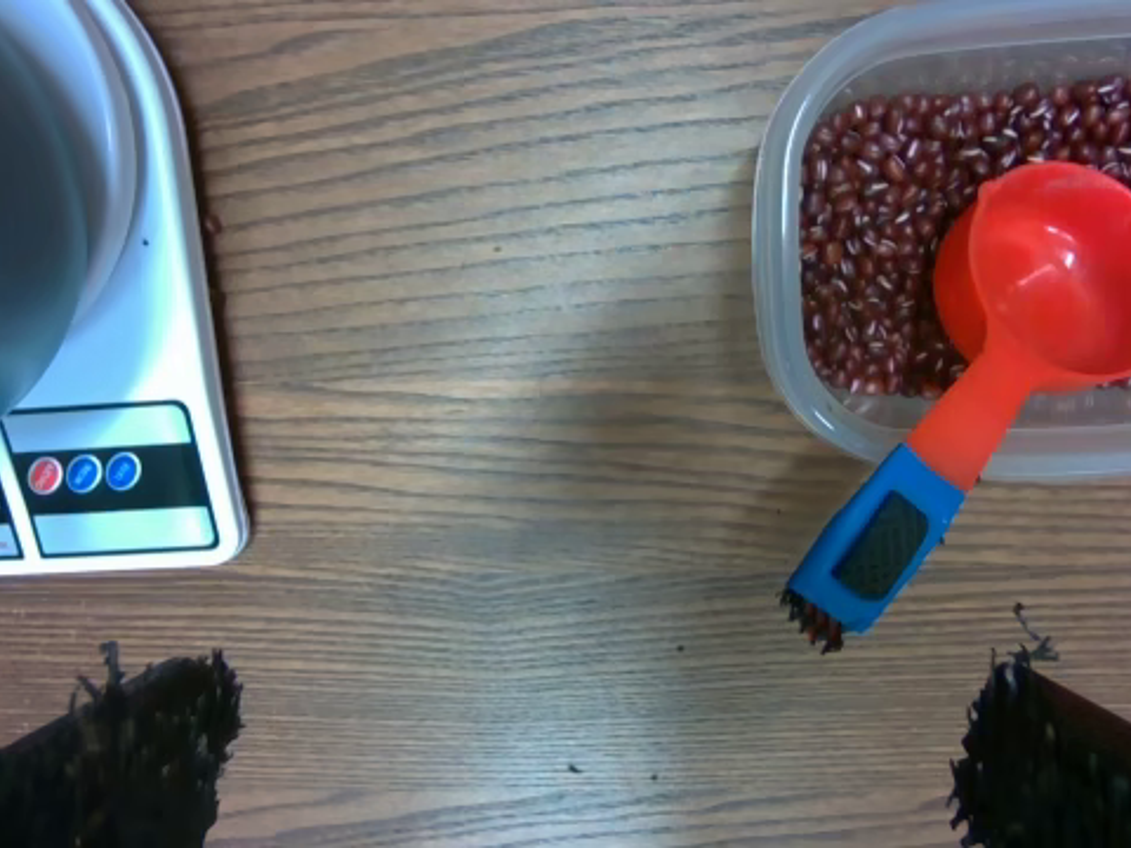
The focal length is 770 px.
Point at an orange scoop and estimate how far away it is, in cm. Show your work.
Location: (1056, 269)
Opposite edges: (959, 222), (1073, 390)
Apparent span = √((1073 - 959)² + (390 - 222)²) = 203 px
Physical span ≈ 5.4 cm
Depth = focal length × physical span / apparent span = 770 × 5.4 / 203 = 20.5 cm
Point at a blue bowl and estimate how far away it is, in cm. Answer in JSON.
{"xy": [10, 144], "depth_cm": 18.0}
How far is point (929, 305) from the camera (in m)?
0.236
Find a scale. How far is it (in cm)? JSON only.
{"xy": [93, 484], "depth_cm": 26.5}
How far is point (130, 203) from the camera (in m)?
0.234
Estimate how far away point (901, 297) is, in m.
0.236
